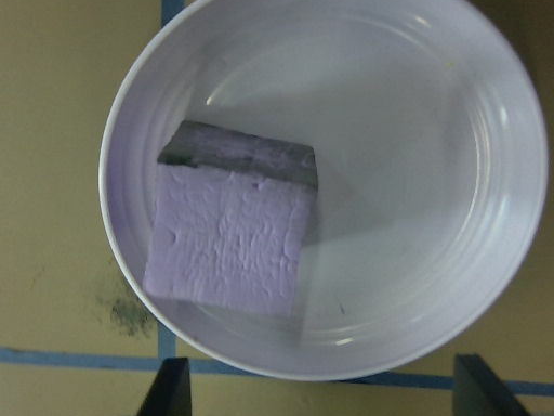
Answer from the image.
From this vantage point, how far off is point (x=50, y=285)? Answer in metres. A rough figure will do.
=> 0.27
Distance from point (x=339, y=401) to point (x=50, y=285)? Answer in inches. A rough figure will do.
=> 7
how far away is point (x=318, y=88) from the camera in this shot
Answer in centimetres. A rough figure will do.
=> 23
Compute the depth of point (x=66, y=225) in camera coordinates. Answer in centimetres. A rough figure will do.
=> 26
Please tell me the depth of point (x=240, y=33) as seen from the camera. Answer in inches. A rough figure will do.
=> 8
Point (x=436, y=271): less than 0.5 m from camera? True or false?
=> True.
